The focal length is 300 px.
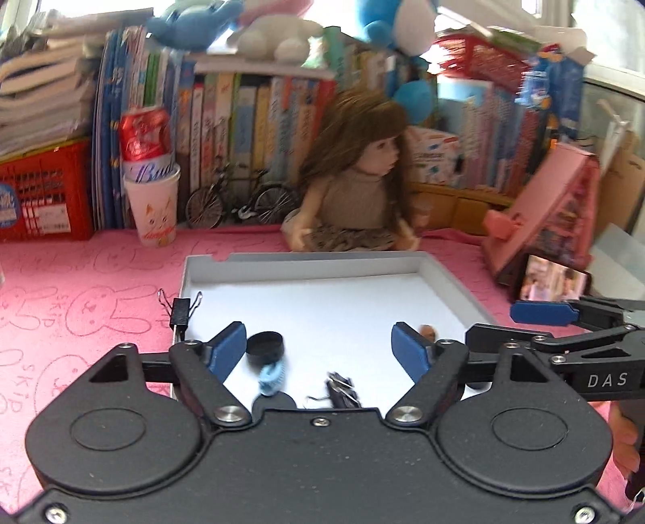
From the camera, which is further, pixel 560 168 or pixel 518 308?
pixel 560 168

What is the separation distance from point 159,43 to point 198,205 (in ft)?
0.899

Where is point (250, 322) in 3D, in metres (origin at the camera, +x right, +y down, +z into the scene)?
(-0.066, 0.065, 0.275)

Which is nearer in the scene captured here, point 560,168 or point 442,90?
point 560,168

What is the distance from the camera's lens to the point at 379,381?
23.6 centimetres

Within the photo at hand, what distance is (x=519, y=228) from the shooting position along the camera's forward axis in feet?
1.293

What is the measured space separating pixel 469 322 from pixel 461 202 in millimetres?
306

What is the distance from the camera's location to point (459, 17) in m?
0.501

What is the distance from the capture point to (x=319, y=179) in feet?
1.271

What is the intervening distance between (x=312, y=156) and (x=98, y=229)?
34.6 cm

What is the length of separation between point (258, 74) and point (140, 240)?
294 millimetres

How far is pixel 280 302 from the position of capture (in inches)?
12.20

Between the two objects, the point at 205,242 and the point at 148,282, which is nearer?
the point at 148,282

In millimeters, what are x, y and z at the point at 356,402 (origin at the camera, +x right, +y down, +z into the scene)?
(27, 111, 205)

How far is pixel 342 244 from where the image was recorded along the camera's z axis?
16.74 inches

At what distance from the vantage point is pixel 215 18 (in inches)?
12.76

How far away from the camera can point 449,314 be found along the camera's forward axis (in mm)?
332

